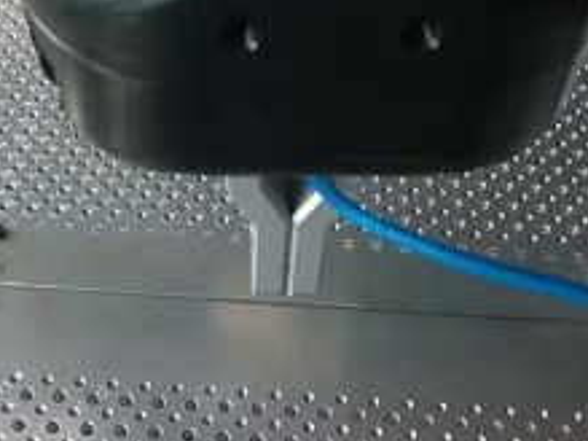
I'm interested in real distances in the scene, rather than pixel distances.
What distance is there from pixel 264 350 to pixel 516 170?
258mm

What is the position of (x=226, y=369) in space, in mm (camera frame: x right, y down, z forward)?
(-42, 93, 503)

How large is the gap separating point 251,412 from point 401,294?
0.447 ft

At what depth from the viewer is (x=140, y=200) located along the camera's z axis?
1.938 ft

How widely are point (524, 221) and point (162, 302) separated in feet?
0.88

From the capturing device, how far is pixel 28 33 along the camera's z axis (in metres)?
0.71

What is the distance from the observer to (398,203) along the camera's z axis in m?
0.61

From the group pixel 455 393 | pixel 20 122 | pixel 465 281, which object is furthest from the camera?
pixel 20 122

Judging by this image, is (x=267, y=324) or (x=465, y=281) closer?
(x=267, y=324)

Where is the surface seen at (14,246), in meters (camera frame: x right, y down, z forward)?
(-0.194, 0.018, 0.553)

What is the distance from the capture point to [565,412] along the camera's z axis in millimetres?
506

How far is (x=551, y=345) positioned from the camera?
53.7 centimetres

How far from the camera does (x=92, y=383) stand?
0.49m

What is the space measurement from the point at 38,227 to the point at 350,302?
224 mm

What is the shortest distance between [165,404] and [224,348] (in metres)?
0.05

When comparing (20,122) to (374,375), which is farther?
(20,122)

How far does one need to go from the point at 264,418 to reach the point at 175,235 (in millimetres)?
154

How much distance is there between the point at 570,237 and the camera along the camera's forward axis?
600 millimetres

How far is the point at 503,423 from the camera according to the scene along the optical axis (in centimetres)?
49.6

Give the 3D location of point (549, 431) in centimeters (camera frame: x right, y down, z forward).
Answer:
(15.0, 12.5, 49.6)

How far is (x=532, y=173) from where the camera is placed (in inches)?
25.24

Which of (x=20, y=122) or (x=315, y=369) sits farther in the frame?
(x=20, y=122)

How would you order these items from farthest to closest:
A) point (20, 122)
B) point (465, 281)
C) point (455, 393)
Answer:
point (20, 122) → point (465, 281) → point (455, 393)
